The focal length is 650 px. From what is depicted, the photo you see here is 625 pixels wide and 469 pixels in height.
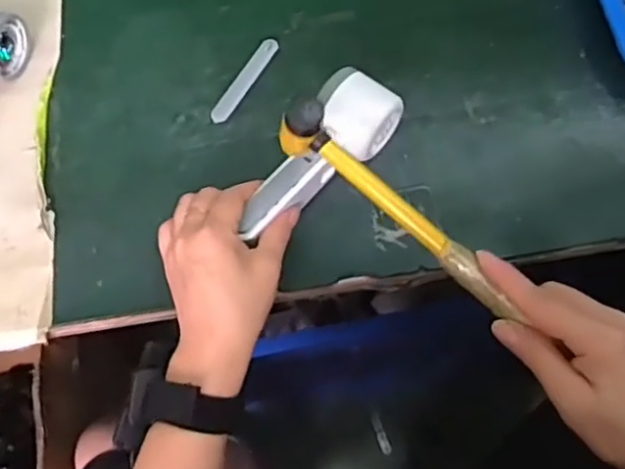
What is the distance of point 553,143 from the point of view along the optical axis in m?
0.528

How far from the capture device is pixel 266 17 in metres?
0.575

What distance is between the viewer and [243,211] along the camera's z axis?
44.3 cm

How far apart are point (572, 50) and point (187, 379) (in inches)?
16.78

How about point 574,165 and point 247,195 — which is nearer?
point 247,195

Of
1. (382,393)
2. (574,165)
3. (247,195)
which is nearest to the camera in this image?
(247,195)

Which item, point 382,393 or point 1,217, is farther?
point 382,393

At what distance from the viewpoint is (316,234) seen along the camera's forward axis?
0.489 metres

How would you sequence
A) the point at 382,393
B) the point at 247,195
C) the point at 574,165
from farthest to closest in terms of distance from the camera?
1. the point at 382,393
2. the point at 574,165
3. the point at 247,195

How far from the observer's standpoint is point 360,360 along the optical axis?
0.913 meters

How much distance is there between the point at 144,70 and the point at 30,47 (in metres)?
0.102

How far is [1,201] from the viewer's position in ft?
1.617

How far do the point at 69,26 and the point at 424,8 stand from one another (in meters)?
0.325

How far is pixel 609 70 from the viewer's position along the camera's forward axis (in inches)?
21.98

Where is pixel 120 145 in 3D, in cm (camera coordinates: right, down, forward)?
(-15.7, -7.6, 52.4)

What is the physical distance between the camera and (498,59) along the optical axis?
56.2 cm

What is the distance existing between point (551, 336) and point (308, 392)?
813mm

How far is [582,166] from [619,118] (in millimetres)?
58

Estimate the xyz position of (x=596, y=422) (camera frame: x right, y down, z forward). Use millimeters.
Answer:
(147, 94, 364)

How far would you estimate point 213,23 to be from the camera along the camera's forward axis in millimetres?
574

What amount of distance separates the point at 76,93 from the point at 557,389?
1.392ft

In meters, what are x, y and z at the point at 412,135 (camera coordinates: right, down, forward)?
(0.081, -0.084, 0.529)

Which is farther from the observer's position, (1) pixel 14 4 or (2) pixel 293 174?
(1) pixel 14 4
